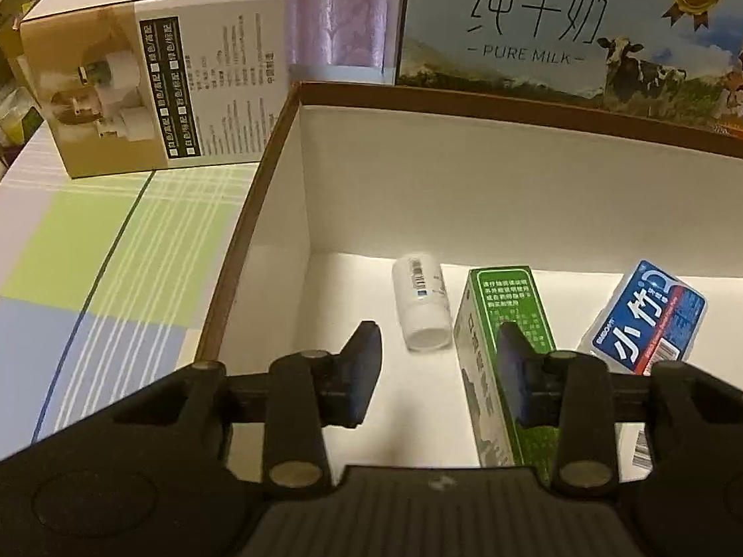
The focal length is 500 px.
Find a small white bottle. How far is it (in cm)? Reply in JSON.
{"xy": [423, 311], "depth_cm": 24.4}
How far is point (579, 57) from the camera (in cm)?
32.1
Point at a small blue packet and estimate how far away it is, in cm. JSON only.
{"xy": [652, 317], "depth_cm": 24.7}
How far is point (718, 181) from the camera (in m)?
0.250
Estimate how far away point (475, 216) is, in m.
0.266
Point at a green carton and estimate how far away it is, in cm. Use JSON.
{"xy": [496, 295], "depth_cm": 21.6}
